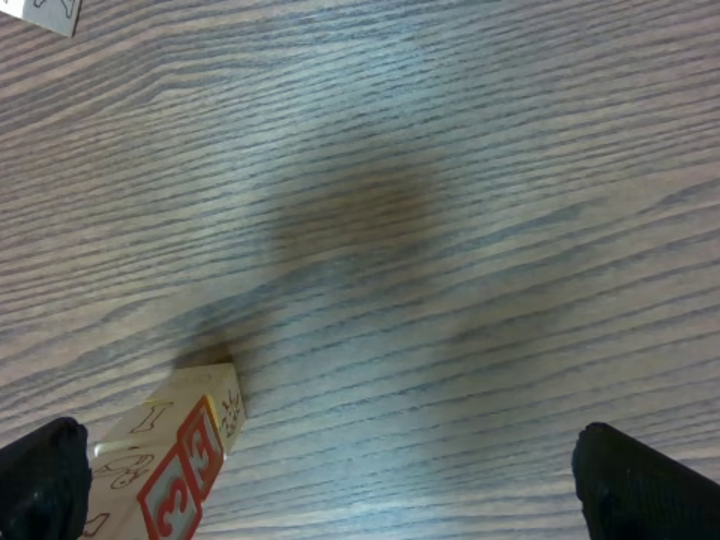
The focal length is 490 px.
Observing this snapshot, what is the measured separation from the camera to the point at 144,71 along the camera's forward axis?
190mm

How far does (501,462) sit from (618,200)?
0.125 metres

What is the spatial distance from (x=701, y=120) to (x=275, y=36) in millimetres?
166

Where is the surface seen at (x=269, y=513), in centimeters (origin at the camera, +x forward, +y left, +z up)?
(23.5, 4.4, -11.9)

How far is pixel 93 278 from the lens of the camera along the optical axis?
0.211 metres

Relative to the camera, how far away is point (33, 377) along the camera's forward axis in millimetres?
223

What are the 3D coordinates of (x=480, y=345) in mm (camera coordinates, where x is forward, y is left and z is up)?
(211, -52, -33)

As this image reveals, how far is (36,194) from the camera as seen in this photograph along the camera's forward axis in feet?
0.666

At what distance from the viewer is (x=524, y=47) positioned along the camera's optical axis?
18.4cm

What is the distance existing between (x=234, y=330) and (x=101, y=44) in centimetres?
12.9

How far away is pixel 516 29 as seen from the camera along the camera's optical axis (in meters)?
0.183

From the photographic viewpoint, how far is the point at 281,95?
191mm

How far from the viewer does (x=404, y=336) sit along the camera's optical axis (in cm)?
21.2

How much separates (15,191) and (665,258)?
274mm

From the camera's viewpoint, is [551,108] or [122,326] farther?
[122,326]

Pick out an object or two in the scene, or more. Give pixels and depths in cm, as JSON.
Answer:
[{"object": "tower", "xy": [171, 449], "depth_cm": 15.3}]

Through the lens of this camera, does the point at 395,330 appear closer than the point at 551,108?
No
